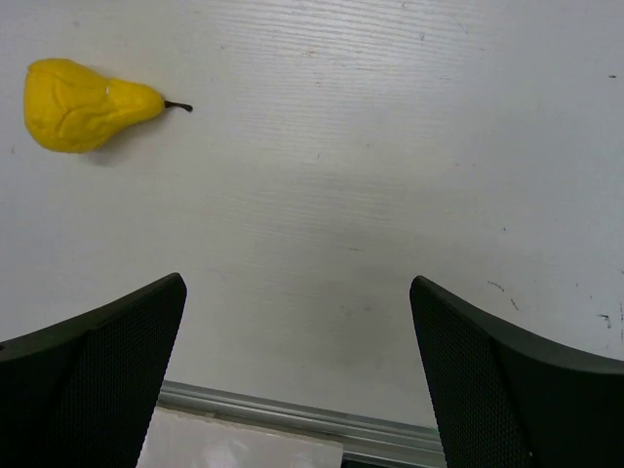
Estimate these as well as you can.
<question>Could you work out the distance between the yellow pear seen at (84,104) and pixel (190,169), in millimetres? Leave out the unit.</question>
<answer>82</answer>
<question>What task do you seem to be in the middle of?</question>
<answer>Probably picking up a toy fruit</answer>
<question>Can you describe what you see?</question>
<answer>A yellow toy pear with a dark stem lies on a scuffed, pale tabletop, with two dark gripper fingers reaching in from the bottom and a metal strip along the table's near edge.</answer>
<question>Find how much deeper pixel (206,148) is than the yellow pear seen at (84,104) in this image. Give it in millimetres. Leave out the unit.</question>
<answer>45</answer>
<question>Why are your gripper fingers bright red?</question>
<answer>My gripper fingers aren't red; they're black.</answer>
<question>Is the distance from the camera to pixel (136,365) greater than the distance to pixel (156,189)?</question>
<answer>no</answer>
